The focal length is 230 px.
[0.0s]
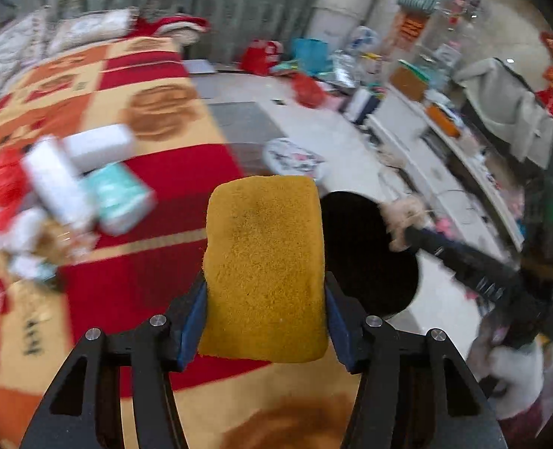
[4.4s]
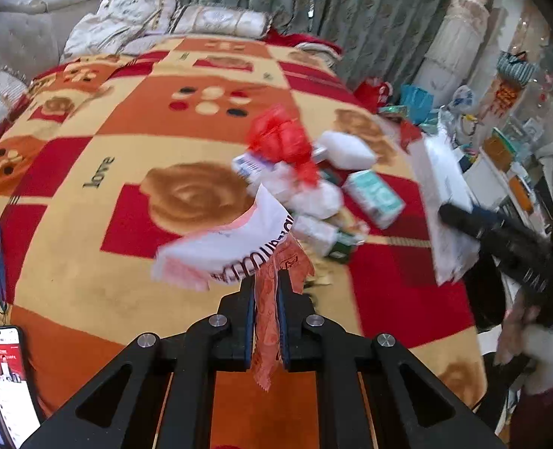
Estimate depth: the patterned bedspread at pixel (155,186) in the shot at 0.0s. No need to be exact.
9 inches
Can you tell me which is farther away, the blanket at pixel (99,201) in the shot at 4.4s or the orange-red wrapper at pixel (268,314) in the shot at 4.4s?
the blanket
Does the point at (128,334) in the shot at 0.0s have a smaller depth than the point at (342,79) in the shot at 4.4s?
yep
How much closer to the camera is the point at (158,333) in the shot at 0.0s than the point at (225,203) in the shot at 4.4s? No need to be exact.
7 inches
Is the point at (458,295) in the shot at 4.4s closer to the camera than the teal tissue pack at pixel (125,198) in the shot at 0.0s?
nope
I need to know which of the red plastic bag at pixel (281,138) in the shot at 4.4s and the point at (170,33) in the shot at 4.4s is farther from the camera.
the point at (170,33) in the shot at 4.4s
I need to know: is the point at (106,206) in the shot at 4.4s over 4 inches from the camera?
yep
